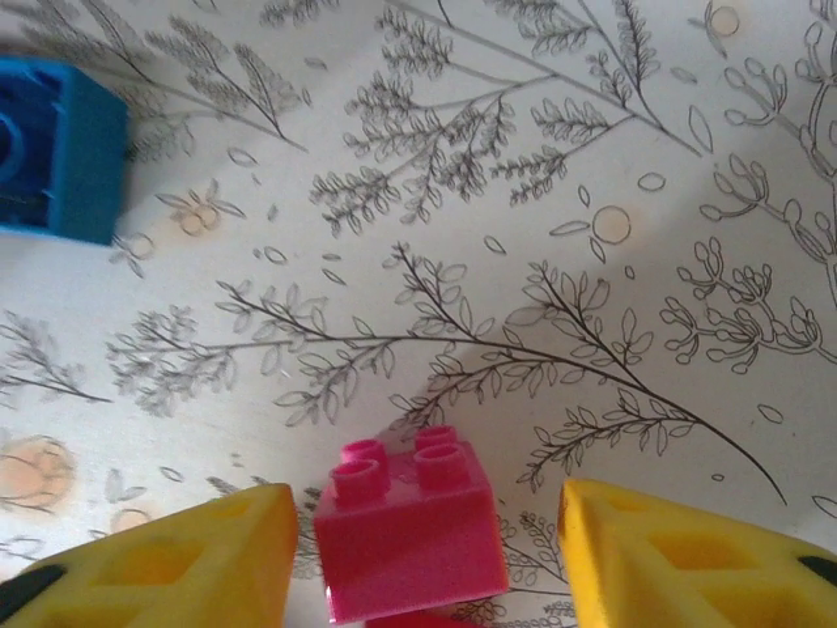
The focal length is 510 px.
Which direction and how far sideways to align the fingertips with the pink brick at pixel 412,530 (centimetres)?
=> left 0.3 centimetres
How much reach is still needed along the approach axis to get level with the lone blue brick at pixel 52,151 (centimetres)?
=> 3.3 centimetres
which direction should the robot hand go, and how much, to face the lone blue brick at pixel 52,151 straight on
I need it in centimetres.
=> left 7.2 centimetres, up 5.9 centimetres
How far is the pink brick at pixel 412,530 from me, looking through this camera (centimetres)?
=> 8.5 centimetres
